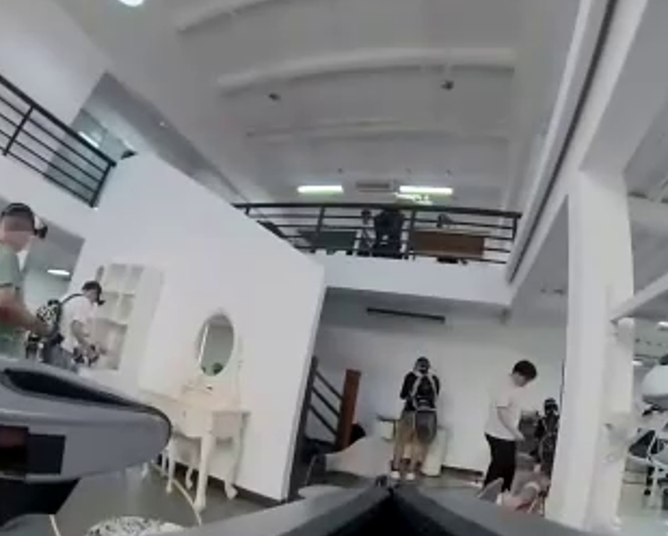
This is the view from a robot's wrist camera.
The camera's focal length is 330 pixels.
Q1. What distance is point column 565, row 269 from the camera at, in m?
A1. 2.305 metres.

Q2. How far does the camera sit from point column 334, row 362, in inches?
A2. 188.0 inches.

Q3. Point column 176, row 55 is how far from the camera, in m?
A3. 5.268 metres.

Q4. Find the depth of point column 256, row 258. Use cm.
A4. 302.2 centimetres.

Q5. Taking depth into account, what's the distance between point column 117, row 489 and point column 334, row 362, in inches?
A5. 130.8 inches.

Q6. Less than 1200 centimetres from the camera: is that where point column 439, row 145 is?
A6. Yes.

